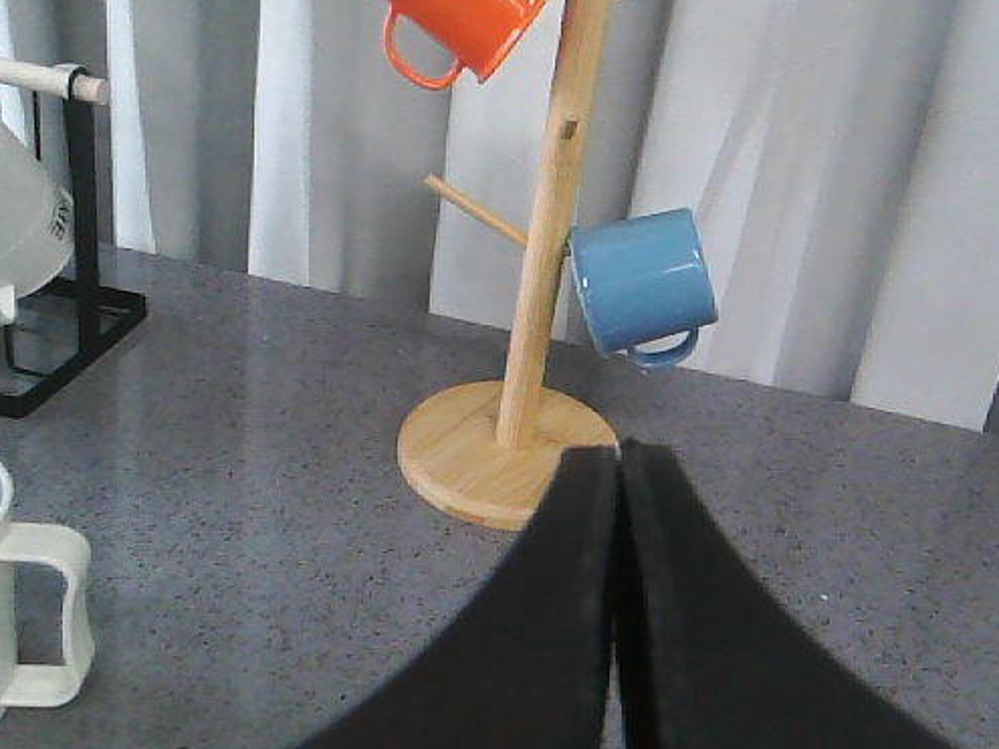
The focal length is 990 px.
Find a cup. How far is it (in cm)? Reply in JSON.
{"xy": [5, 683], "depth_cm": 37.2}
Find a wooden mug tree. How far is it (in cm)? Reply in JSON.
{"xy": [481, 447], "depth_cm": 56.3}
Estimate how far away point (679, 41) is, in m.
0.617
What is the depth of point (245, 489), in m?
0.516
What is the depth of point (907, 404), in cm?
69.9
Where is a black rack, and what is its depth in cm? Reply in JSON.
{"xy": [107, 311], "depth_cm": 63.4}
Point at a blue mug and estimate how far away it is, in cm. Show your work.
Pixel: (642, 279)
Edge pixels: (582, 305), (709, 279)
Size in the image = √((709 − 582)² + (305 − 279)²) = 130 px
Real size ≈ 6.8 cm
Depth = focal length × real size ÷ size in the image = 990 × 6.8 ÷ 130 = 51.8 cm
